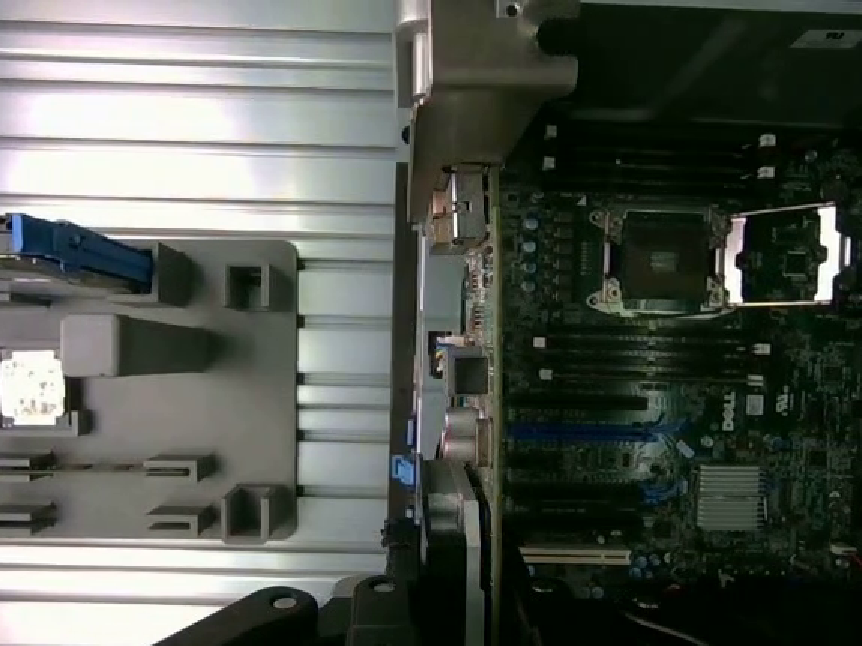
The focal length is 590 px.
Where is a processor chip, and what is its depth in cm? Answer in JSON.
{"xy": [32, 383], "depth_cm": 39.4}
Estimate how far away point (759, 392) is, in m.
0.402
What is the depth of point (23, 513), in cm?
38.7
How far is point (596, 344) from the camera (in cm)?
39.7
